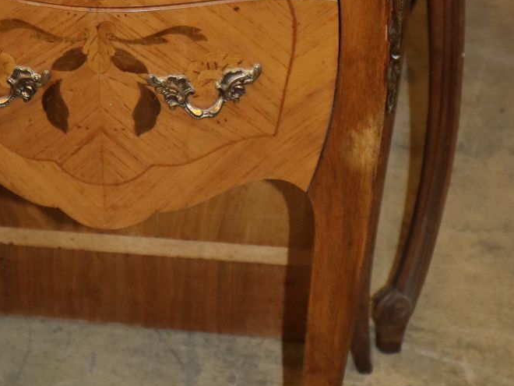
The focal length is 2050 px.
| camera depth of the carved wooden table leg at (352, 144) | 4.6 ft |
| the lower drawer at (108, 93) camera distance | 4.6 ft |
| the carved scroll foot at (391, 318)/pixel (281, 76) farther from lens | The carved scroll foot at (391, 318) |
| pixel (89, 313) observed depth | 6.4 ft |
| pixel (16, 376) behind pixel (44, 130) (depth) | 1.6 ft |
